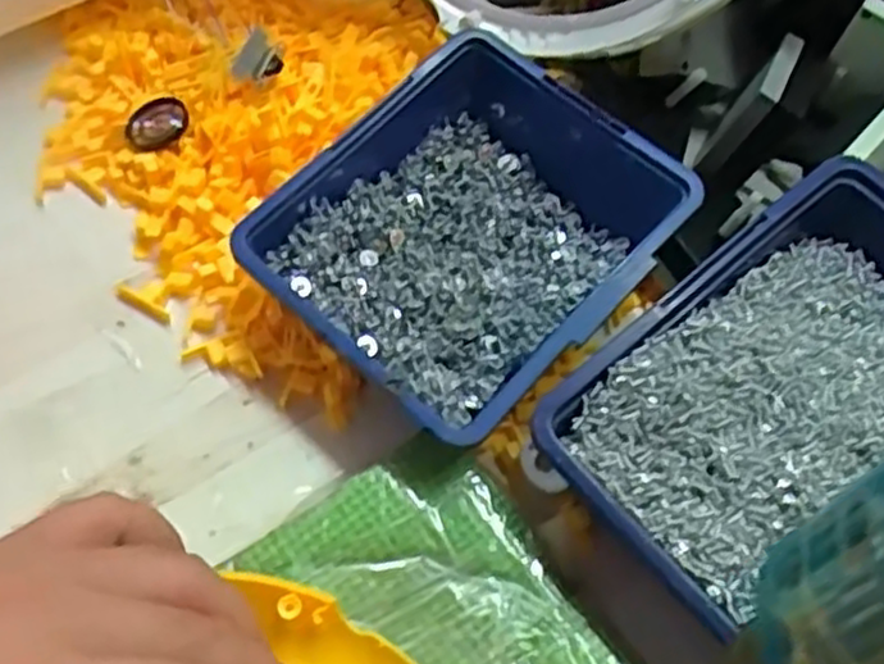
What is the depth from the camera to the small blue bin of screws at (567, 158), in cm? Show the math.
Edges: (583, 98), (346, 358)
Actual span across the view ≈ 13.6 cm
Apparent span = √((583 − 346)² + (358 − 98)²) = 352 px
Focal length ≈ 900 px
Depth = focal length × actual span ÷ apparent span = 900 × 13.6 ÷ 352 = 34.8 cm
